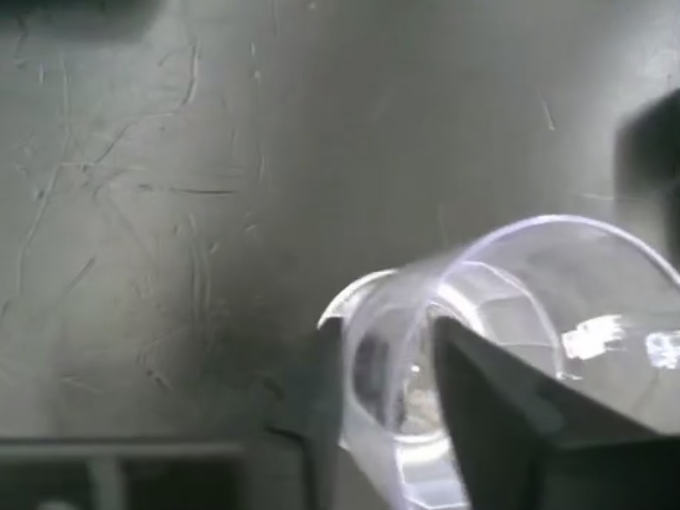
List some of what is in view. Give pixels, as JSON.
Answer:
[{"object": "clear glass cup", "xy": [535, 316]}]

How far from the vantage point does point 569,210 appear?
19.7 centimetres

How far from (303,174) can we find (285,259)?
0.030 meters

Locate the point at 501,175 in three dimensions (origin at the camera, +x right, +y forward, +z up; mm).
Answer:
(64, 189, 32)

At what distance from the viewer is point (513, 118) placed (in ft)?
0.636

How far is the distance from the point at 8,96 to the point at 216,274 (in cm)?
8.0

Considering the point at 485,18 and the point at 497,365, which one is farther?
the point at 485,18

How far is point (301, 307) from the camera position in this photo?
16.0 centimetres

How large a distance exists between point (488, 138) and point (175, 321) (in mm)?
135

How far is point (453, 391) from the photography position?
0.295ft

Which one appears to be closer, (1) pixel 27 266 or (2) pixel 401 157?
(1) pixel 27 266

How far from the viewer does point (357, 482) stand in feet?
0.520

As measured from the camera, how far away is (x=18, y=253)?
137 millimetres

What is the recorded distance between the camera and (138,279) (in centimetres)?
14.6

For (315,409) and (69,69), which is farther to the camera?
(69,69)

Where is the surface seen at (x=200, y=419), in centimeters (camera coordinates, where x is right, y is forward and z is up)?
(-4.3, 14.7, -5.1)

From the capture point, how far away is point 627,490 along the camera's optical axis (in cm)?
4.3

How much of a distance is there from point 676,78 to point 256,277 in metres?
0.220
